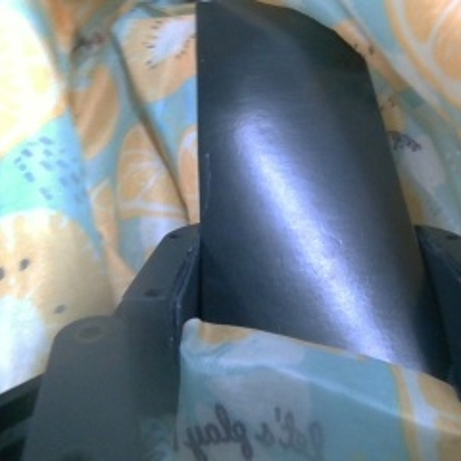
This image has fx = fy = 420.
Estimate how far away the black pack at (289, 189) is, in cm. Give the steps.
Real span: about 4.6 cm
Endpoints: (200, 190), (398, 188)
Span in the image = sqrt((398 - 200)^2 + (190 - 188)^2) = 198 px
Distance = focal length * real span / span in the image = 420 * 4.6 / 198 = 9.8 cm
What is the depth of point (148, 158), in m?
0.14
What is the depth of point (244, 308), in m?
0.09
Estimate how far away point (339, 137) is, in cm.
9.8
